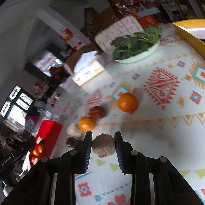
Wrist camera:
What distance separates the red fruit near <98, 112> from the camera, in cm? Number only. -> 18.3
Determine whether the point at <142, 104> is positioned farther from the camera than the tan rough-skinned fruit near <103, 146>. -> Yes.
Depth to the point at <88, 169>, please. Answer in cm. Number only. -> 14.2
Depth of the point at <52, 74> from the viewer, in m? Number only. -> 3.336
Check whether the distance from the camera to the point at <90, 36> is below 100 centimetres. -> No.
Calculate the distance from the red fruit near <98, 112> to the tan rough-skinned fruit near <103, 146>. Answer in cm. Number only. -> 8.7
